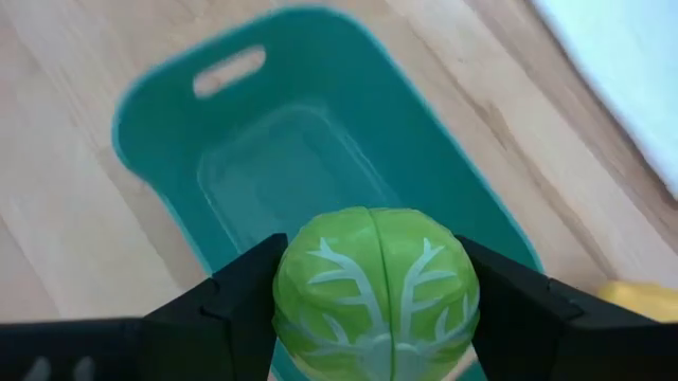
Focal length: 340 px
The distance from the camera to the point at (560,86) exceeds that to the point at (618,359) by 0.169 m.
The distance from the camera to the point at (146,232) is 0.165 m.
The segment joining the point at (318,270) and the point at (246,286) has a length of 0.015 m.
